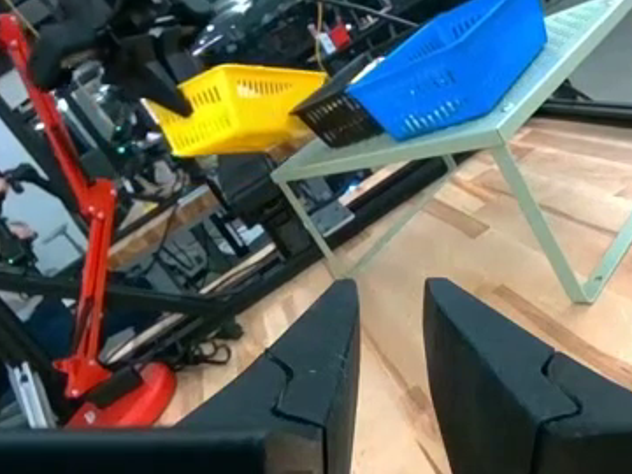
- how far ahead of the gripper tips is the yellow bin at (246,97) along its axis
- Around 41 cm
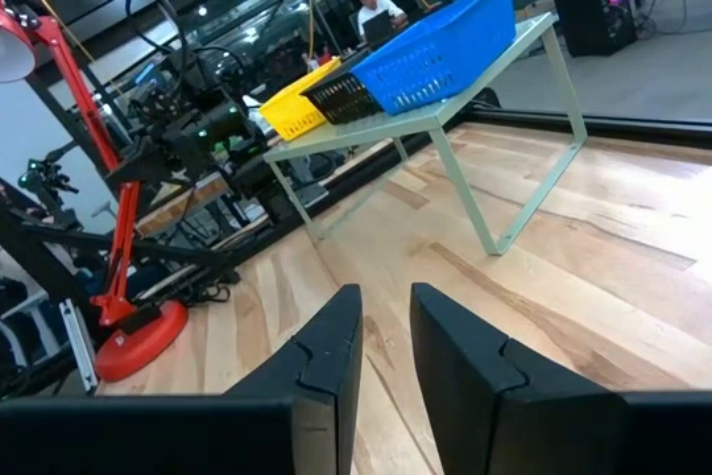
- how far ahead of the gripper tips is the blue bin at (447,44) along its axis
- Around 33 cm
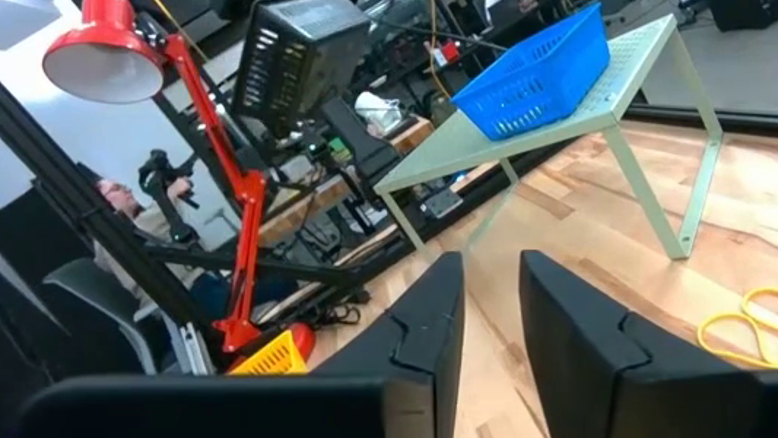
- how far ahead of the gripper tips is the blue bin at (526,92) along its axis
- Around 32 cm
